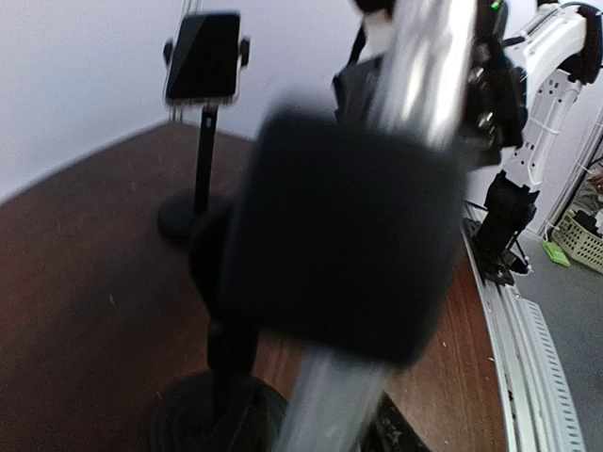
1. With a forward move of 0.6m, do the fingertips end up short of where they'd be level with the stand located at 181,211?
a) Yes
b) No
b)
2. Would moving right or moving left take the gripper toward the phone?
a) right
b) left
b)
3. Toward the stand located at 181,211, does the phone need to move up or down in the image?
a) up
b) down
b)
